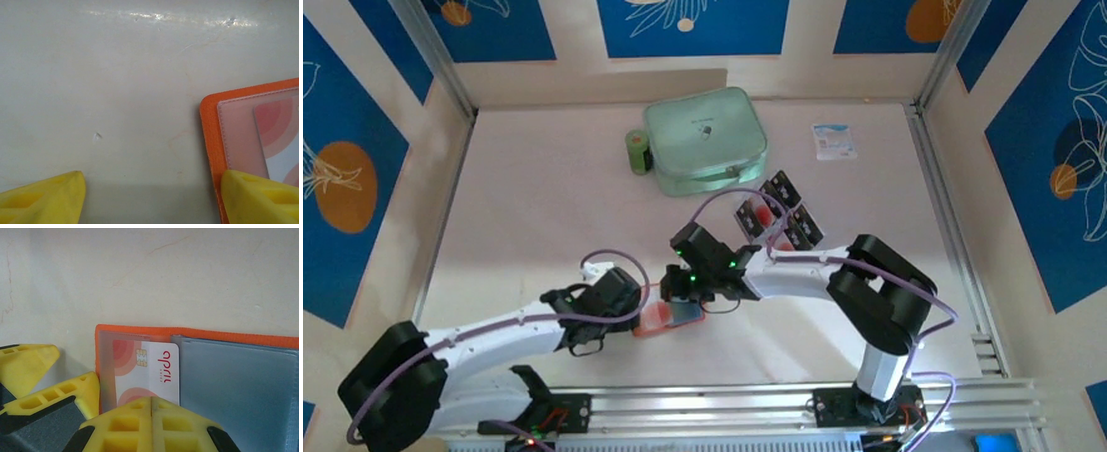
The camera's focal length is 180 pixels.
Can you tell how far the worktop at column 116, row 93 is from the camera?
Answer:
10.1 centimeters
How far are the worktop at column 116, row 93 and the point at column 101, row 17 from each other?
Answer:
4.3 centimeters
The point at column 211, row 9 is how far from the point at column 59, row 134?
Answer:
11.1 centimeters
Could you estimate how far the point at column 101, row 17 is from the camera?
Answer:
10.1 centimeters
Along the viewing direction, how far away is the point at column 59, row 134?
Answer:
9.9 centimeters
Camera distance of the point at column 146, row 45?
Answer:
10.2 centimeters
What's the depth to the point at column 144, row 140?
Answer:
10.1 centimeters
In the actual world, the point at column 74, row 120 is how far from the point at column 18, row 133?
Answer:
3.1 centimeters
